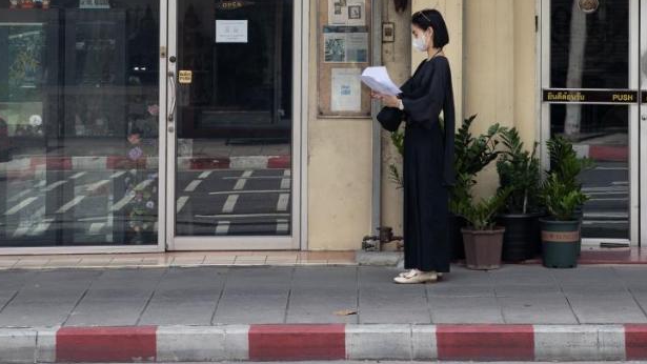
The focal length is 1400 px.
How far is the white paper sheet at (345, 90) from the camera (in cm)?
1089.1
